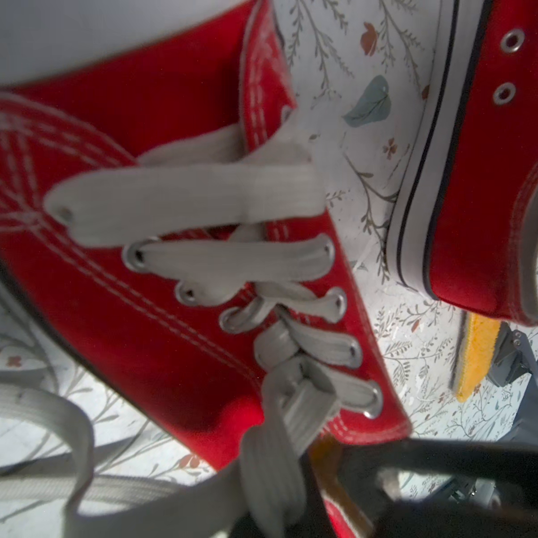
In the left-right direction, how far is the shoe seen at <537, 71> from the fingers in centimetres? Use a full sentence.

Relative to the jaws, the side-to-side position of the shoe seen at <537, 71> is 10.9 cm to the right.

Find the depth of the shoe seen at <537, 71>. [centimetres] Use a full sentence.

Seen from the camera, the shoe seen at <537, 71> lies at a depth of 12.7 cm.

I'd like to know the vertical offset, gripper frame, from my fingers' line to the shoe seen at <537, 71>. [centimetres] Use a full sentence.

Relative to where the jaws point in the wrist view, the shoe seen at <537, 71> is 10.0 cm up.

